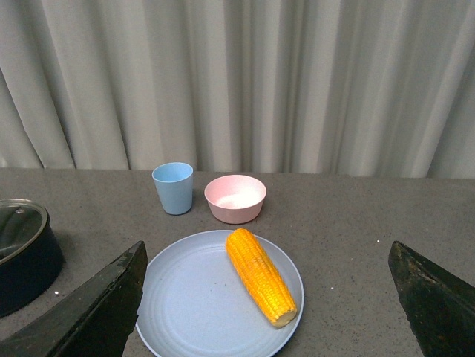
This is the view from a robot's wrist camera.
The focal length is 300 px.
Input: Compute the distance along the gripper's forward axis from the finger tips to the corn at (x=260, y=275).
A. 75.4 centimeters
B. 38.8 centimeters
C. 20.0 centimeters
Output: C
